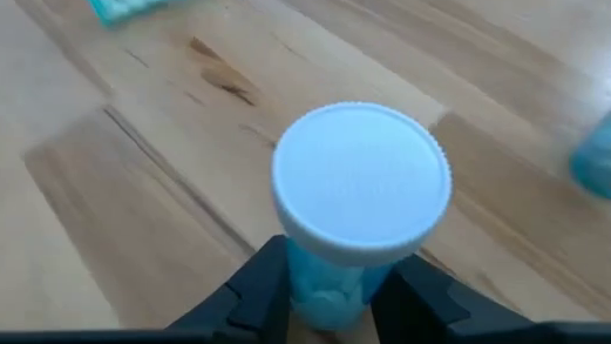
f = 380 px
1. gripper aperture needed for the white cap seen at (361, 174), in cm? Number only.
2.5
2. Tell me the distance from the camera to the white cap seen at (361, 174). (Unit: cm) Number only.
5.5
